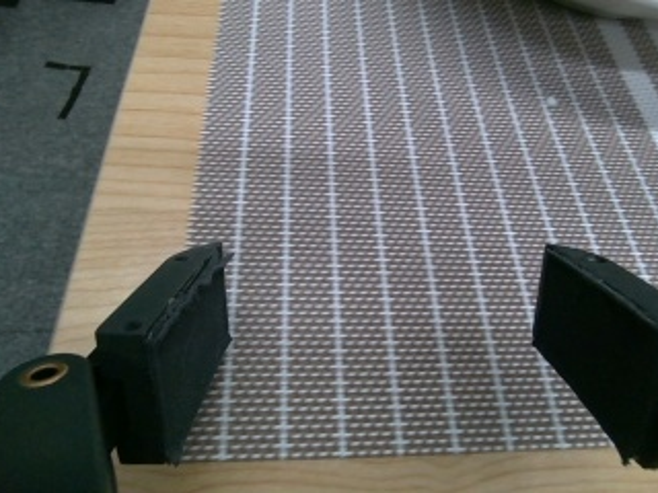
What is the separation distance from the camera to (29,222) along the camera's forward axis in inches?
32.15

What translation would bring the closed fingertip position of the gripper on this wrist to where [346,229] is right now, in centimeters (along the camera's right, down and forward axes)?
(-0.8, -1.2, 1.0)

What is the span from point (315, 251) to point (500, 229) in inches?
2.13

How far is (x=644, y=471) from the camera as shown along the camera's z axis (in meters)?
0.096

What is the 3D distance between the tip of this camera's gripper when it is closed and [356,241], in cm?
1.3

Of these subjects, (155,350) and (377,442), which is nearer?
(155,350)

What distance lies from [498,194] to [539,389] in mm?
57

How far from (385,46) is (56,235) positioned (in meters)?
0.827

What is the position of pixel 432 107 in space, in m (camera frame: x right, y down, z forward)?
(0.035, -0.046, 0.148)

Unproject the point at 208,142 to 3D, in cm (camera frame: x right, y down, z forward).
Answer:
(-3.5, -3.1, 13.3)

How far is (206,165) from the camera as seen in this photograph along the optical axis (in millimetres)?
129

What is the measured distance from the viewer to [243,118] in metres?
0.139

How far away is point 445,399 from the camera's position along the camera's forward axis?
4.06 inches

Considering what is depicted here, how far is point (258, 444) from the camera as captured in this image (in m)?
0.096

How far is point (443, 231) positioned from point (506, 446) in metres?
0.057

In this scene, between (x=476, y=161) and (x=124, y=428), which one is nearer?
(x=124, y=428)

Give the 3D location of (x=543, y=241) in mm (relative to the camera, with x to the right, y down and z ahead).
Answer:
(62, -1, 126)

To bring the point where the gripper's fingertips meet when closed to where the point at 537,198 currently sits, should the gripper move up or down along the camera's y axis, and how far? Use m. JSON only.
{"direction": "up", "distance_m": 0.022}

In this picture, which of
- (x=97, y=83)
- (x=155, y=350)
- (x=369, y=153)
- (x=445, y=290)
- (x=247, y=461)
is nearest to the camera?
(x=155, y=350)

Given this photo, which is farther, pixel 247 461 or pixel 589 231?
pixel 589 231

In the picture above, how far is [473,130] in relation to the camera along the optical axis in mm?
145

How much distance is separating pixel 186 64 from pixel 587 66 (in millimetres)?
147

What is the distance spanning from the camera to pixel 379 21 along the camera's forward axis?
0.167 meters

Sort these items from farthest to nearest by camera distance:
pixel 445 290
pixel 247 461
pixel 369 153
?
1. pixel 369 153
2. pixel 445 290
3. pixel 247 461

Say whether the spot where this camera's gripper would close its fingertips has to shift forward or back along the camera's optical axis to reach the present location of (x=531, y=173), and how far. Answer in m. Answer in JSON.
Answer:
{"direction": "forward", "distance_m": 0.025}

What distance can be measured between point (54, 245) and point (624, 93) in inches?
34.45

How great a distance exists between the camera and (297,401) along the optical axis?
0.100m
